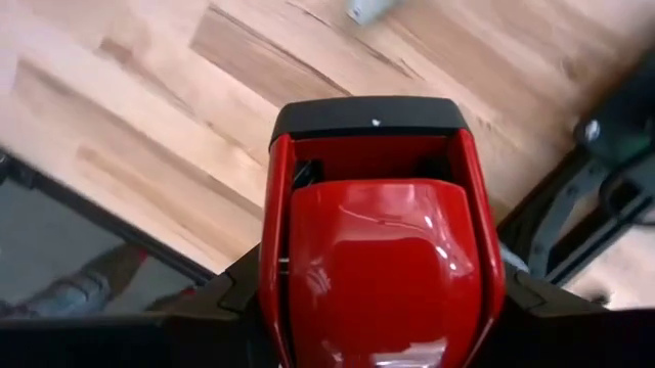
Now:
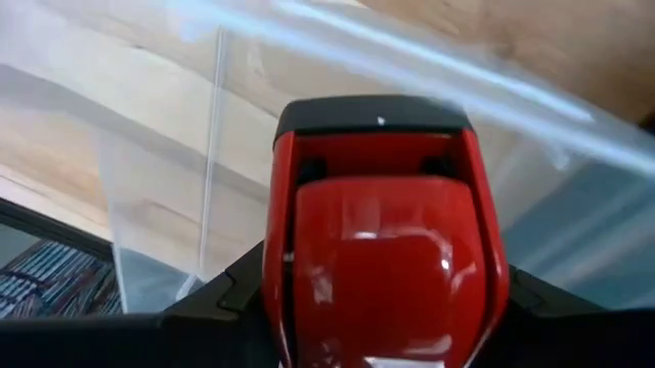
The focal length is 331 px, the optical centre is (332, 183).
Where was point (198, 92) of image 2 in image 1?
hidden
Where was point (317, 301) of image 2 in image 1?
moved
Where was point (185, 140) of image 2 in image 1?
hidden
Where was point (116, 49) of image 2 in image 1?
hidden
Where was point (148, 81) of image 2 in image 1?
hidden
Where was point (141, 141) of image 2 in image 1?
hidden
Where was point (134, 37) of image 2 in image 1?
hidden
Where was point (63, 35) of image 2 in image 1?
[254, 191]
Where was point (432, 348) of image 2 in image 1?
moved
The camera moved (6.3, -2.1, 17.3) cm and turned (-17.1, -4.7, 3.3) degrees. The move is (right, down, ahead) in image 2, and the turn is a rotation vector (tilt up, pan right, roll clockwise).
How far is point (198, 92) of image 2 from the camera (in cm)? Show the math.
Same point in image 1: hidden, so can't triangulate
Depth: about 14.7 cm
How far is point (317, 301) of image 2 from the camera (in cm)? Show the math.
Same point in image 1: it moved, so can't triangulate
Depth: about 5.7 cm
